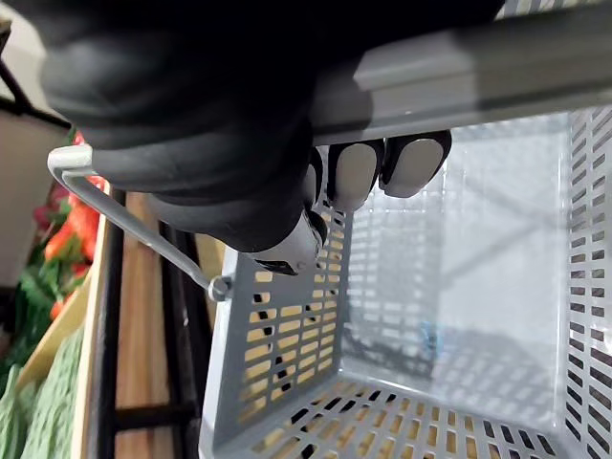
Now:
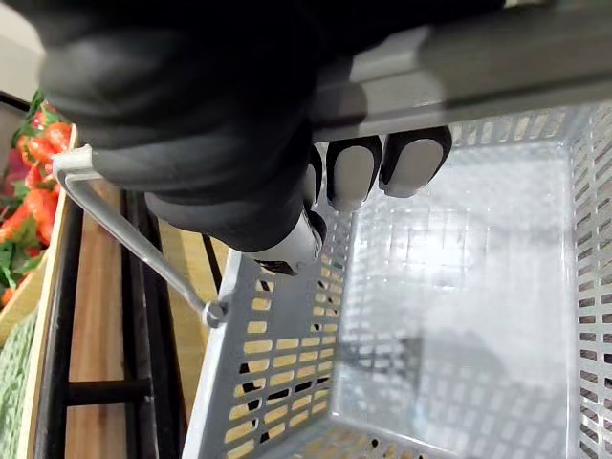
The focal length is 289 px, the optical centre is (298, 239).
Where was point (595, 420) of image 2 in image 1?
out of view
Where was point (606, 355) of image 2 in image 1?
out of view
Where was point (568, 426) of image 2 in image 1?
out of view
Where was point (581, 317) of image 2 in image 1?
out of view
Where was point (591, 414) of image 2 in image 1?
out of view
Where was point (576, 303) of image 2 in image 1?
out of view
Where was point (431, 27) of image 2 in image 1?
on the gripper
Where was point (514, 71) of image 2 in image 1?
on the gripper
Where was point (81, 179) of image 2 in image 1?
on the gripper
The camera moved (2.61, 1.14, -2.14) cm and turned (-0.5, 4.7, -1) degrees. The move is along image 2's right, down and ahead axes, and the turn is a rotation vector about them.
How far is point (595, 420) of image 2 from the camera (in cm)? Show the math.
In image 1: out of view, so can't triangulate
Estimated depth ≈ 20.0 cm
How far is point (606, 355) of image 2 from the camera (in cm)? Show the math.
In image 1: out of view, so can't triangulate
Estimated depth ≈ 19.6 cm
